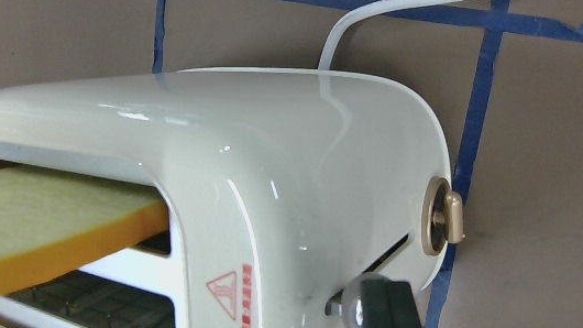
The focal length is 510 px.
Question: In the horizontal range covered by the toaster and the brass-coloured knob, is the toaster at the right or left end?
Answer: left

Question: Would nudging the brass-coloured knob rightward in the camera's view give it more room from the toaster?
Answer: yes

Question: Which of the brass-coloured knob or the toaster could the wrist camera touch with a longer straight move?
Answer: the brass-coloured knob

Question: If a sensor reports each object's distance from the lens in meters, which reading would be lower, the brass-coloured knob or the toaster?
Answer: the toaster

